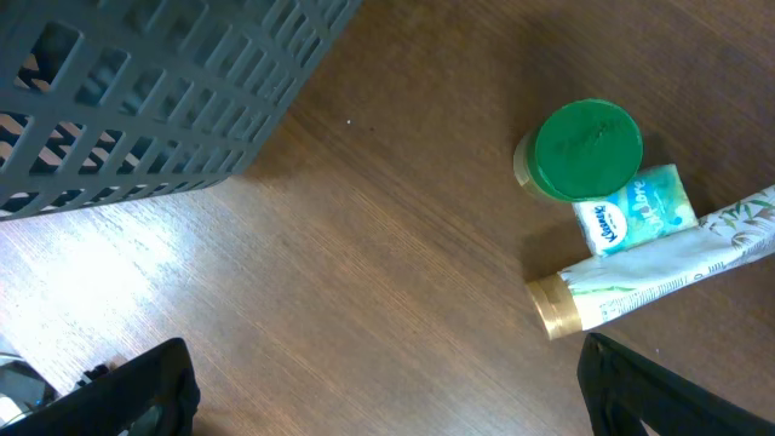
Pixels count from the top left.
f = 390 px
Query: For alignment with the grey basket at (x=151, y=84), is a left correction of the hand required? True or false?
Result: True
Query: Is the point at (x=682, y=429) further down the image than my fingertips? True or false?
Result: True
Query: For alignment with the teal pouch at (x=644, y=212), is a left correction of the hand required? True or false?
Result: False
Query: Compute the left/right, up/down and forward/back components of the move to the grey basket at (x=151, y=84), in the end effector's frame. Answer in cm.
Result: 11.2 centimeters to the left, 4.8 centimeters up, 12.4 centimeters forward
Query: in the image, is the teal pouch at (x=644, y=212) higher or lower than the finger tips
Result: Higher
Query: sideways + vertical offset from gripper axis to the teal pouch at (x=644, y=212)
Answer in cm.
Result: 19.4 centimeters to the right, 5.4 centimeters down
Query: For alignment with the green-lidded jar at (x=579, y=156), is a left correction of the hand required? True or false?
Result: False
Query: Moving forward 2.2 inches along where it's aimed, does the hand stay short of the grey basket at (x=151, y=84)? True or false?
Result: True
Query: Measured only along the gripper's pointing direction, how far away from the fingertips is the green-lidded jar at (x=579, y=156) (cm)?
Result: 17.3 centimeters
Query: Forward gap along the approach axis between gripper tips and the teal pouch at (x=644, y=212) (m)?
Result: 0.199 meters
